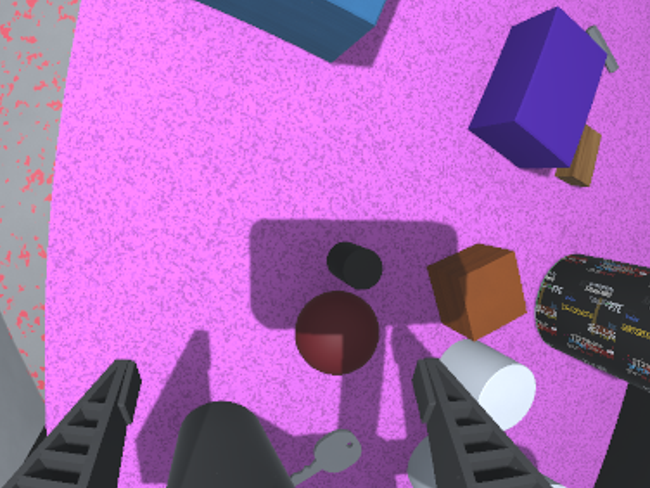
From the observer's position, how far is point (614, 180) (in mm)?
313

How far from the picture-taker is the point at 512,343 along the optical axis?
0.990ft

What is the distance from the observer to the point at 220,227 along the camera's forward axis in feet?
0.80

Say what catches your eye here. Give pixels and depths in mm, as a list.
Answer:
- cylinder (491, 379): 241 mm
- ball (337, 333): 223 mm
- key (331, 454): 273 mm
- cap (355, 265): 233 mm
- cube (477, 289): 246 mm

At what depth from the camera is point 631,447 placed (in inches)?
53.13

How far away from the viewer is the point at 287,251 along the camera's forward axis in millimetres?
255

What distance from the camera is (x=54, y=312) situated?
0.741ft

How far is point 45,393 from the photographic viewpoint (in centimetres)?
22.9

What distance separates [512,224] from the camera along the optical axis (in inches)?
11.44

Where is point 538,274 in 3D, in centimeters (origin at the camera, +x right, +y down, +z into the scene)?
(14.0, 2.0, 30.1)

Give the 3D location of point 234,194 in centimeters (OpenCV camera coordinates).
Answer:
(-4.6, -2.5, 24.4)

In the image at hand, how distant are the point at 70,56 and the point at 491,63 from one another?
0.24 m
